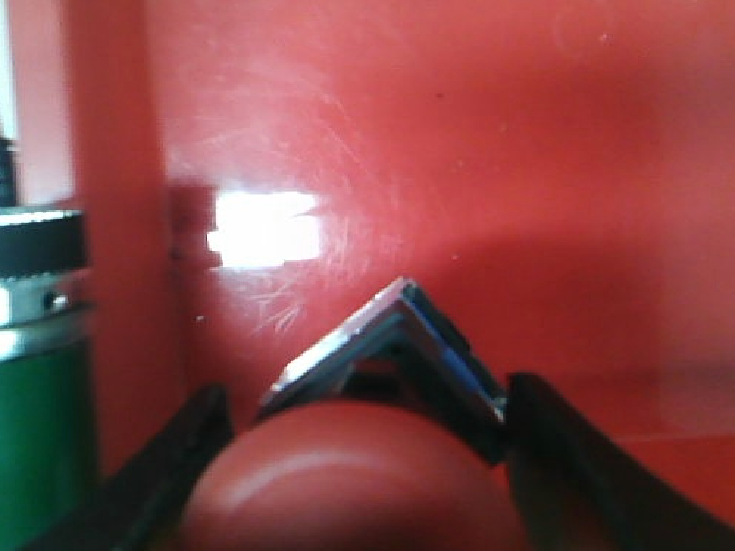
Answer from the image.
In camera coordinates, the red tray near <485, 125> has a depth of 19.0 cm.
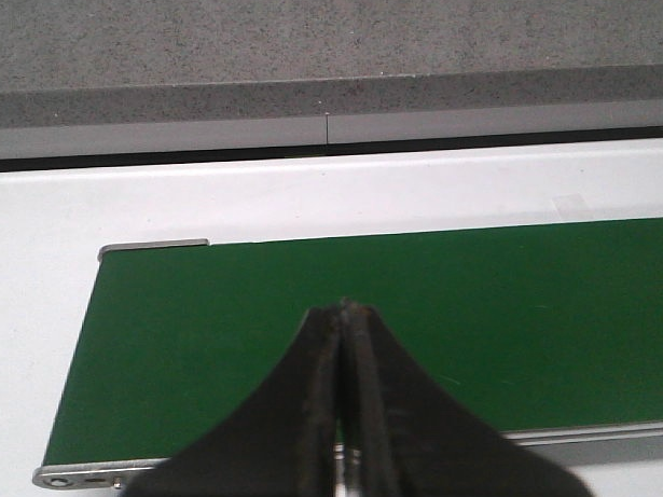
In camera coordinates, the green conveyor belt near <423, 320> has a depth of 34.7 cm.
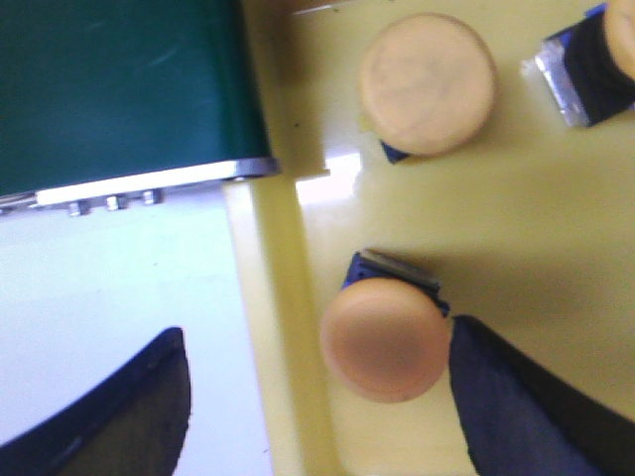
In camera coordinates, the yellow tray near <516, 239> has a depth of 20.9 cm.
